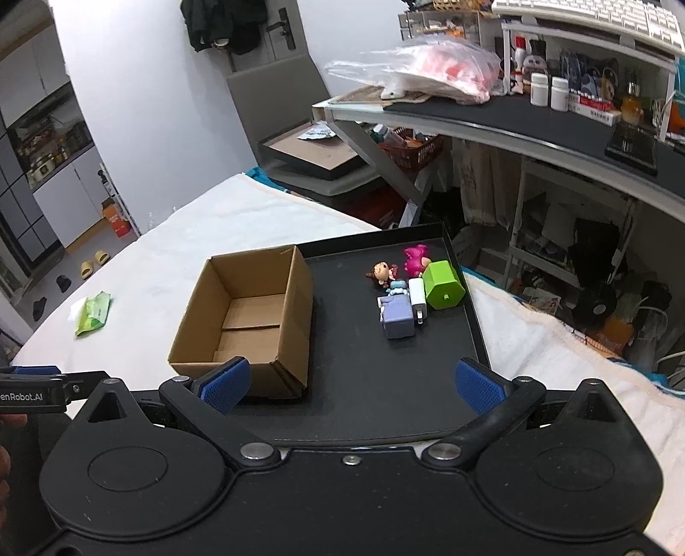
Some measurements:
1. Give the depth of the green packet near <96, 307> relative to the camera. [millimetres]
Looks like 548 mm.
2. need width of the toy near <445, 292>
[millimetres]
About 46 mm across.
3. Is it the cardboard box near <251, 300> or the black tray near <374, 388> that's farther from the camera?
The more distant is the cardboard box.
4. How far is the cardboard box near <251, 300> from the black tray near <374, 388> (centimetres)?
25.6 cm
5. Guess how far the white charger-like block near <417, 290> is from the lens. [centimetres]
41.7 cm from the camera.
